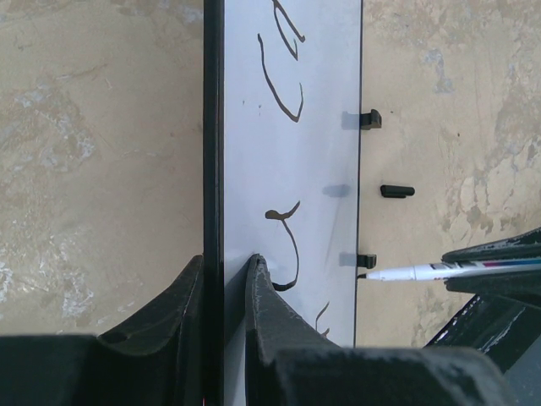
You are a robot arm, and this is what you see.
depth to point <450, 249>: 0.466 metres
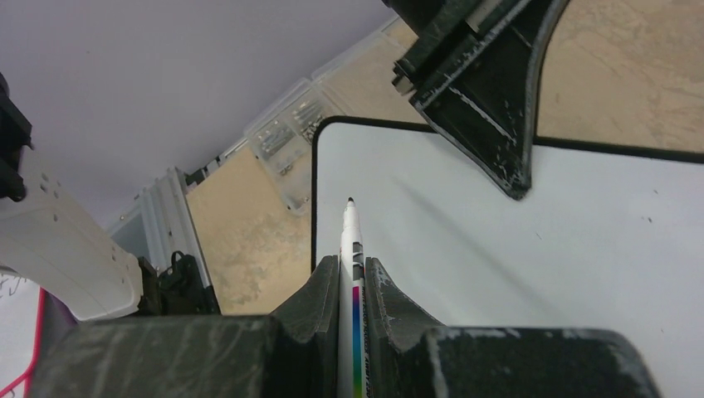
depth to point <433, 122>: 0.206 metres
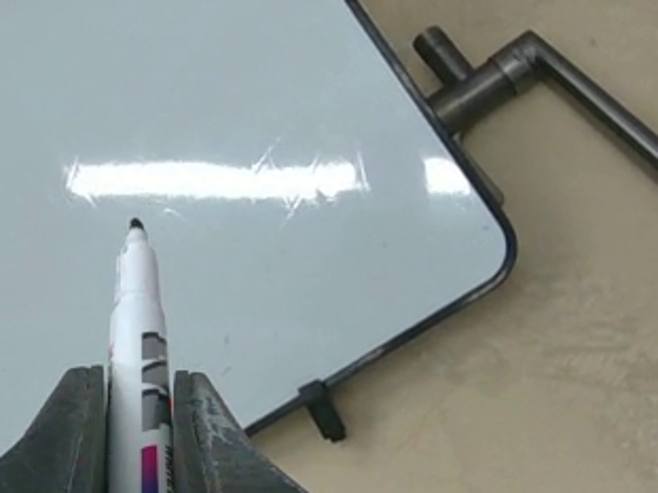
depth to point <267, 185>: 0.495 metres
